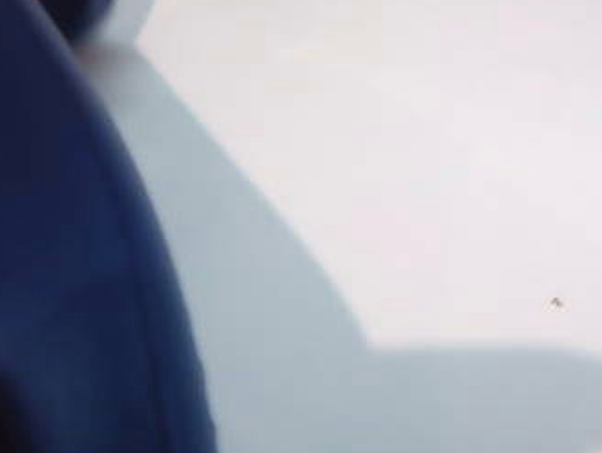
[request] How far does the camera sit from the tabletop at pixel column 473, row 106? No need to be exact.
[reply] 29 cm
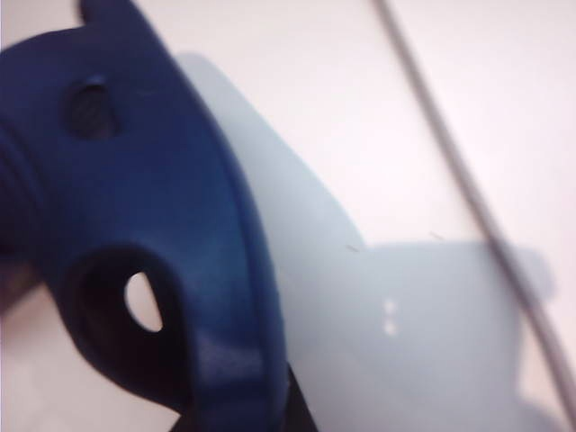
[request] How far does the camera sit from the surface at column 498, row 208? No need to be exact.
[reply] 19 cm
